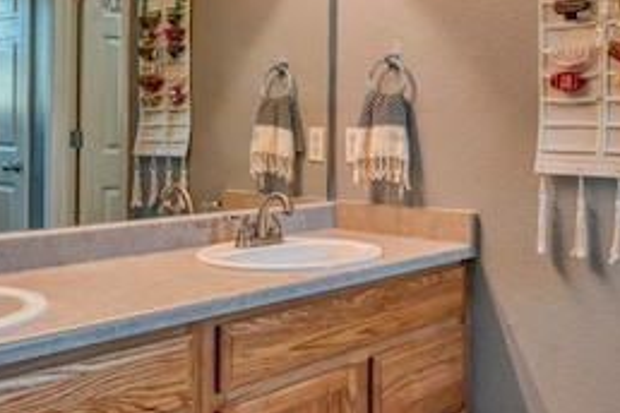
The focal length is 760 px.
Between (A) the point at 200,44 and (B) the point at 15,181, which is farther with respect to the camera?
(A) the point at 200,44

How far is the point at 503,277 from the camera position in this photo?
83.1 inches

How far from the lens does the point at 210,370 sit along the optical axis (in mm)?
1575

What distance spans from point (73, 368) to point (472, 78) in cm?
129

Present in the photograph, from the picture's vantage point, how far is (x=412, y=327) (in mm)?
2011

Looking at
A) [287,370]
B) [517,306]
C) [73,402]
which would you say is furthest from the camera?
[517,306]

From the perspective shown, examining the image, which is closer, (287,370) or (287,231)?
(287,370)

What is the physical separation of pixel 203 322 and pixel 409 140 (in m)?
0.97

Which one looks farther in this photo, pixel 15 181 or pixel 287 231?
pixel 287 231

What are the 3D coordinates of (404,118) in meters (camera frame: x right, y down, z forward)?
(0.29, -0.26, 2.24)

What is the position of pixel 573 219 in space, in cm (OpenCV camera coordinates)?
(69, 3, 193)

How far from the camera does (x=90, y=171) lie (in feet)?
6.68

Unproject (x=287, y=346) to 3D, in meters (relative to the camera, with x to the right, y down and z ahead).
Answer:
(-0.04, 0.30, 1.71)

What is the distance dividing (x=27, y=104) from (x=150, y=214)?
0.43 meters

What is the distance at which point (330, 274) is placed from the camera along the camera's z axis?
173cm

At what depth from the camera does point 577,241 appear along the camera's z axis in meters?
1.89

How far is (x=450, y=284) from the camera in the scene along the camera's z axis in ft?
6.95

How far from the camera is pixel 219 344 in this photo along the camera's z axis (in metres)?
1.58

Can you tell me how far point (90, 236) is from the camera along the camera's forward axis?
1.97 m

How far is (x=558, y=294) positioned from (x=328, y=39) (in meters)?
1.09

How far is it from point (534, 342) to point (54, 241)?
1.25 metres

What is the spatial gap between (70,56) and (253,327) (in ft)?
2.91

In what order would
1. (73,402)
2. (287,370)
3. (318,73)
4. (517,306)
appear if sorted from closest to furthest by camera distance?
(73,402)
(287,370)
(517,306)
(318,73)
